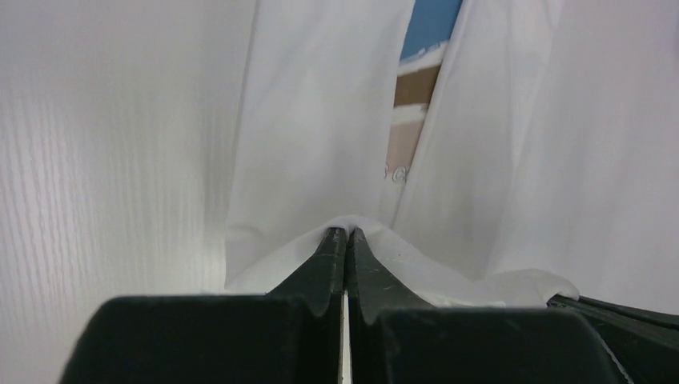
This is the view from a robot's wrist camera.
camera depth of the white t-shirt @ column 320, row 144: 252 millimetres
Distance (point column 495, row 97, the white t-shirt @ column 320, row 144): 160 millimetres
point column 189, row 250 depth estimate: 237 millimetres
true distance point column 85, row 57 to point column 508, row 69: 306 millimetres
